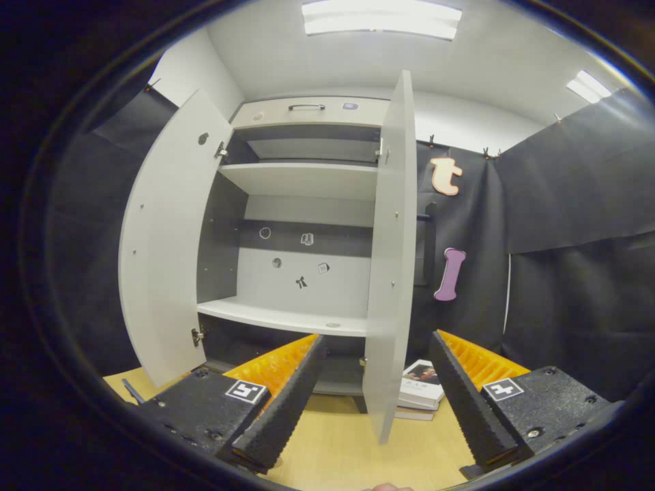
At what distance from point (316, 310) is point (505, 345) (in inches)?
37.77

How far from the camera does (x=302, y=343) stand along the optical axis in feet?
0.437

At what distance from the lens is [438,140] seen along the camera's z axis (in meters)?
1.114

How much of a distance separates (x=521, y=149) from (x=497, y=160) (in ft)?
0.674

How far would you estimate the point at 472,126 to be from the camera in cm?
113.1

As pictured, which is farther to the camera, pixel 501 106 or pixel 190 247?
pixel 501 106

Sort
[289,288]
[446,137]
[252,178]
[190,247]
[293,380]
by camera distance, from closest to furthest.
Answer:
[293,380] → [190,247] → [252,178] → [289,288] → [446,137]

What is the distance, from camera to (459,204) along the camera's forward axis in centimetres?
93.2

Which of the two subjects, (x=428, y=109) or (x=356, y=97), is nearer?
(x=356, y=97)

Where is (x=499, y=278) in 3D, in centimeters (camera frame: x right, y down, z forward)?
(82.9, 18.5, 81.5)

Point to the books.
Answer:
(420, 392)

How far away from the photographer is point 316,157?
75.1 centimetres

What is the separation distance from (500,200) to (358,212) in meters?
0.826

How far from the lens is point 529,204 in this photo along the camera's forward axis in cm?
69.9

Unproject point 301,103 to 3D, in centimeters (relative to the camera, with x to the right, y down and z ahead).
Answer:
(-10.9, -48.8, 53.8)

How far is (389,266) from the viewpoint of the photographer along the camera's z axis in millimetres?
265

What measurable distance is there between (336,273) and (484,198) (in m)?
0.910

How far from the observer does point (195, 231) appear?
501 millimetres
